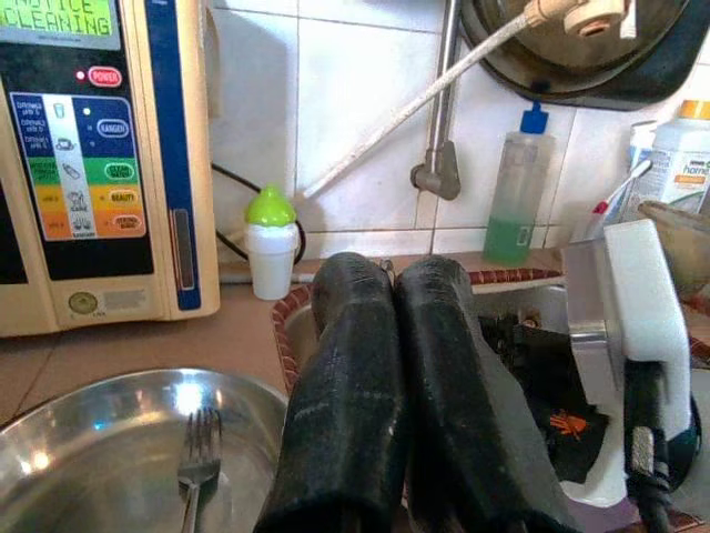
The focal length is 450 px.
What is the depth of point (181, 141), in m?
0.32
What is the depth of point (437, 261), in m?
0.10
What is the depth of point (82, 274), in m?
0.33
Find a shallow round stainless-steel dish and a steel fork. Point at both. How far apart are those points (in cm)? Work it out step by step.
Shallow round stainless-steel dish: at (100, 444), depth: about 25.8 cm
Steel fork: at (200, 449), depth: about 26.9 cm
Offset in the image plane: about 5.5 cm
Depth offset = 26.9 - 25.8 = 1.1 cm
Distance = sqrt(offset in the image plane^2 + depth offset^2) = sqrt(5.5^2 + 1.1^2) = 5.6 cm
